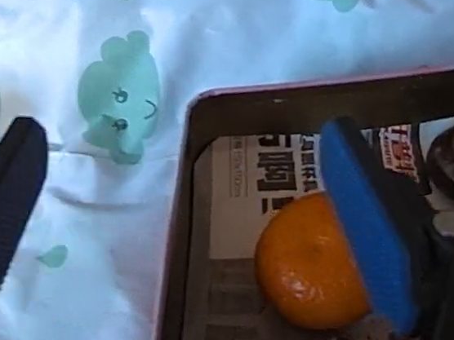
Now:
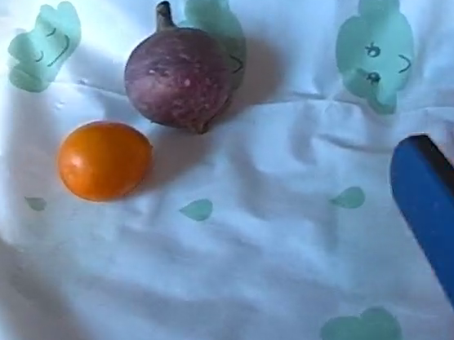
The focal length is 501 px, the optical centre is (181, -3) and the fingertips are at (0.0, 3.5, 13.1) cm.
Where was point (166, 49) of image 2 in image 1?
out of view
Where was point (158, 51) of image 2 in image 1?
out of view
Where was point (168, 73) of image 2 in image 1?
out of view
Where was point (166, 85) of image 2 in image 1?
out of view
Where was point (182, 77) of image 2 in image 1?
out of view
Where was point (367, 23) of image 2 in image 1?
[112, 66]
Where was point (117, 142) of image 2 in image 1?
out of view
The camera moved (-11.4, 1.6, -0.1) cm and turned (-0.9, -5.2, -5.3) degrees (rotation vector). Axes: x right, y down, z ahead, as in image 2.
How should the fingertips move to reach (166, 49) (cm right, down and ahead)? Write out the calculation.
In image 1: out of view, so can't triangulate
Depth ≈ 22.4 cm
Right of the camera = (x - centre x) · depth / focal length = (166 - 181) · 22.4 / 501 = -0.7 cm
Down from the camera = (y - centre y) · depth / focal length = (49 - (-3)) · 22.4 / 501 = 2.3 cm
Offset = (right, down, depth) - fingertips = (-0.7, 2.3, 22.4) - (0.0, 3.5, 13.1) = (-0.7, -1.2, 9.3) cm
Between the fingers? no
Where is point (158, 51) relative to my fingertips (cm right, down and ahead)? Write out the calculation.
In image 1: out of view, so can't triangulate
Depth ≈ 22.5 cm
Right of the camera = (x - centre x) · depth / focal length = (158 - 181) · 22.5 / 501 = -1.0 cm
Down from the camera = (y - centre y) · depth / focal length = (51 - (-3)) · 22.5 / 501 = 2.4 cm
Offset = (right, down, depth) - fingertips = (-1.0, 2.4, 22.5) - (0.0, 3.5, 13.1) = (-1.0, -1.1, 9.4) cm
Between the fingers? no
